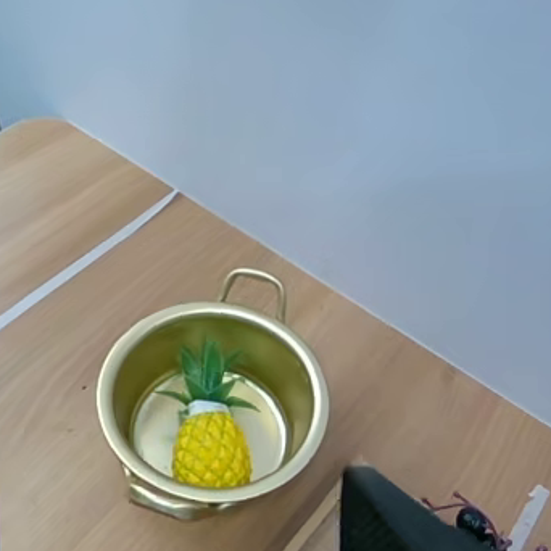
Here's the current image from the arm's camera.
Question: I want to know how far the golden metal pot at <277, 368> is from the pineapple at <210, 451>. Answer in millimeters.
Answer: 102mm

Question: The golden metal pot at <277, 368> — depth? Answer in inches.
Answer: 19.8in

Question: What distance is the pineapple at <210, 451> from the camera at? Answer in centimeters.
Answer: 43.3cm

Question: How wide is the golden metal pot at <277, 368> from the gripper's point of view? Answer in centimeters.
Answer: 16.3cm

